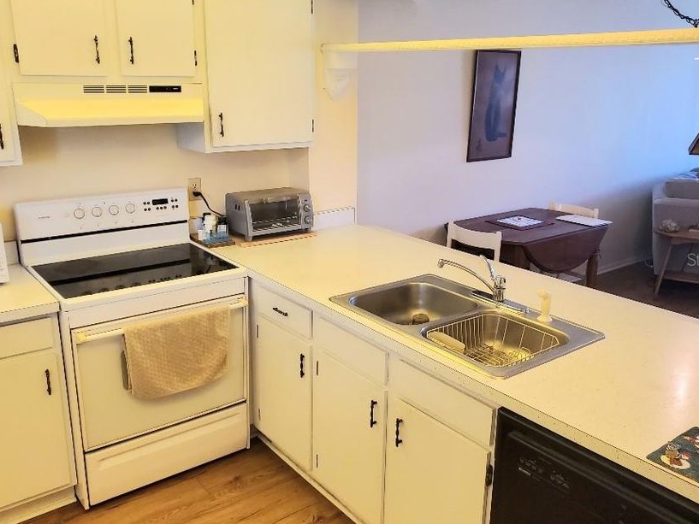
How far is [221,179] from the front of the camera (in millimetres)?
3266

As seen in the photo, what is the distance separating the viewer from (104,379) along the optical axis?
2.45 meters

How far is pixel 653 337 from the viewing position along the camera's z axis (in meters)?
1.99

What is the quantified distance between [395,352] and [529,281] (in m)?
0.81

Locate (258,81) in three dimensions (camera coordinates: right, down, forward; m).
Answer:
(-0.42, -0.85, 2.93)

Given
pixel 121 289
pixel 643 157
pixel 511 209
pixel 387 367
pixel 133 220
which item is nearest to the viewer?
pixel 387 367

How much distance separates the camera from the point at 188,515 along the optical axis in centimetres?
256

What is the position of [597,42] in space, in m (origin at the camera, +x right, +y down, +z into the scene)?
(0.72, -0.64, 1.82)

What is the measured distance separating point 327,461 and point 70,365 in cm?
105

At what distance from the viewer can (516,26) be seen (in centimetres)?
441

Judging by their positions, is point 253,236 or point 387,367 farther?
point 253,236

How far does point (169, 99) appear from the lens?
2716 millimetres

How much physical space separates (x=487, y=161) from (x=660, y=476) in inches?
138

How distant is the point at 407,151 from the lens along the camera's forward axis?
4.07m

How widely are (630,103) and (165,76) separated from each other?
4.49 m

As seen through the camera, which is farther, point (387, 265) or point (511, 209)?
point (511, 209)

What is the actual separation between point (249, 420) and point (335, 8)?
2073mm

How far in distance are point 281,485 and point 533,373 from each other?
4.75ft

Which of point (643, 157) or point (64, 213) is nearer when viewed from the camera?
point (64, 213)

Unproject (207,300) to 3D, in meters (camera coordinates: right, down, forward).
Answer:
(-0.60, 0.16, 2.64)

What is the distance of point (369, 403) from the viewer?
2186 millimetres

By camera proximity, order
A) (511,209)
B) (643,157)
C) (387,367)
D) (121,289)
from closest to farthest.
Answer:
(387,367)
(121,289)
(511,209)
(643,157)

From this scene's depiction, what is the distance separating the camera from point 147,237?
2.99 meters
